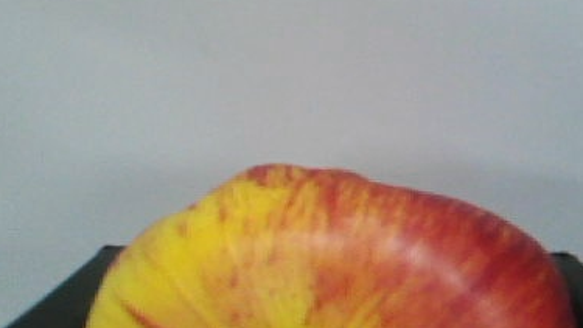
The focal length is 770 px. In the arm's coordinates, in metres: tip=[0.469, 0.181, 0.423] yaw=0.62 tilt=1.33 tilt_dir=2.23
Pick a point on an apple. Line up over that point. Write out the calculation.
Apple: at (344, 280)
Spot straight below the gripper: (342, 308)
Offset right in the image ≈ 0.003 m
Offset up in the image ≈ -0.020 m (measured parallel to the ground, though from here the point appears above the landing spot)
Image right, in the arm's axes = (cos(yaw), sin(yaw)) = (cos(0.62), sin(0.62)) = (0.814, 0.581)
Image up, in the arm's axes = (-sin(yaw), cos(yaw)) = (-0.581, 0.814)
Move = offset right · image right + offset up · image up = 0.003 · (0.814, 0.581) + (-0.020) · (-0.581, 0.814) = (0.014, -0.015) m
Target = tip + move = (0.469, 0.181) + (0.014, -0.015) = (0.483, 0.166) m
Distance to move = √(0.014² + (-0.015)²) = 0.021 m
Lined up already (within 0.02 m)? 0.021 ≥ 0.02, so no
